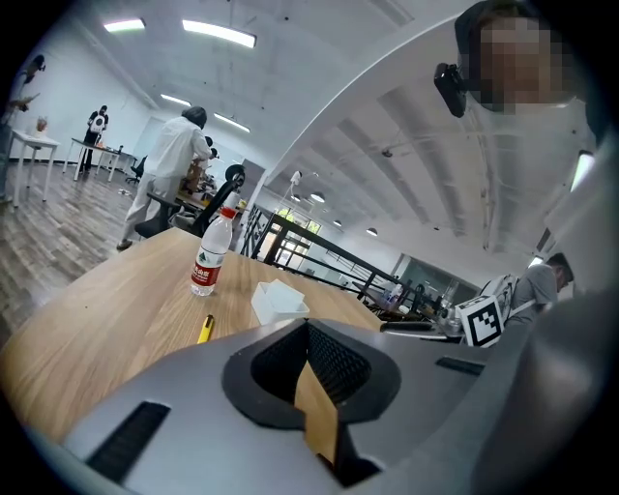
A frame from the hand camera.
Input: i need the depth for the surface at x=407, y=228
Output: around 515.1cm
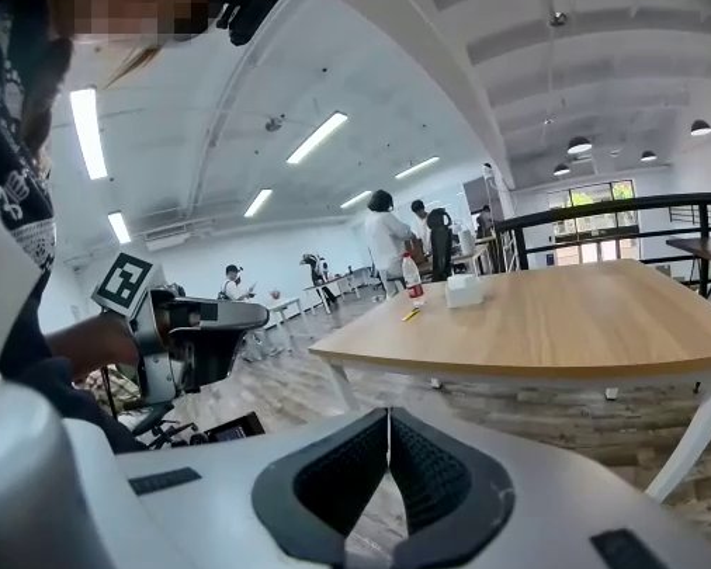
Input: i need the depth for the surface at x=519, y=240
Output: around 118.1cm
